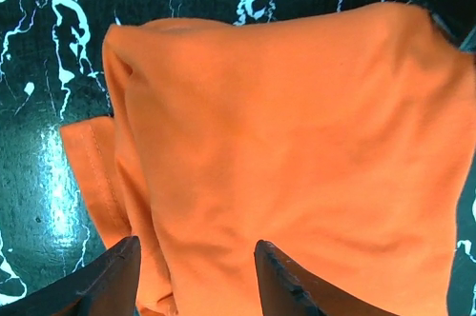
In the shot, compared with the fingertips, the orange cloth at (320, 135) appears higher.
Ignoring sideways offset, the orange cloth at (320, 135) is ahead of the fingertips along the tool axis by 2 inches.
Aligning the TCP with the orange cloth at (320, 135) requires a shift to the right.
